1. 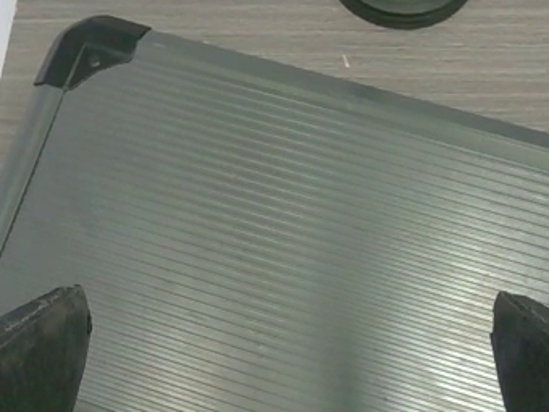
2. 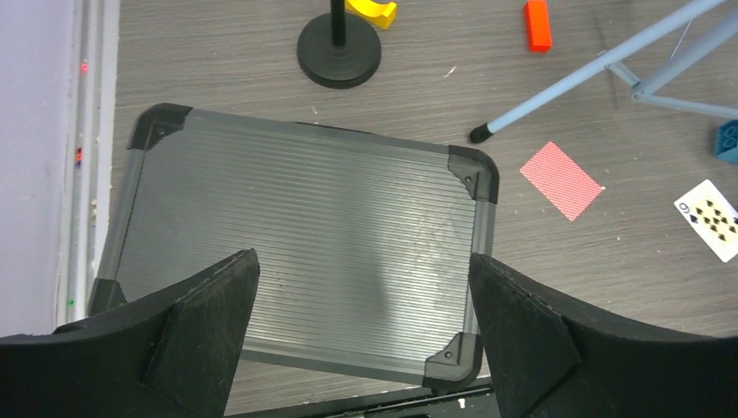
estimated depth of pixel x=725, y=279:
0.44m.
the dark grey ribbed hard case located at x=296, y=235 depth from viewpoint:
0.32m.
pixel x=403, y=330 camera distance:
0.31m.
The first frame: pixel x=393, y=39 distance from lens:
0.49m.
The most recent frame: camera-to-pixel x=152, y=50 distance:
0.48m.
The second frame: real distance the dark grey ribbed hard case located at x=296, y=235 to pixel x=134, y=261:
0.14m.
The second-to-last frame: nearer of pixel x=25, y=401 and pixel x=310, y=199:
Pixel x=25, y=401.
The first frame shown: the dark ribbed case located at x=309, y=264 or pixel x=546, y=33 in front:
The dark ribbed case located at x=309, y=264.
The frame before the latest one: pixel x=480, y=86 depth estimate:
0.48m.
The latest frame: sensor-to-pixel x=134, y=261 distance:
0.31m.
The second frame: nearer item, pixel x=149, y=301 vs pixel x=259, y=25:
Pixel x=149, y=301.
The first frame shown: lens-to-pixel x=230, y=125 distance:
0.35m.
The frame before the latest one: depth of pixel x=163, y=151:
0.35m.
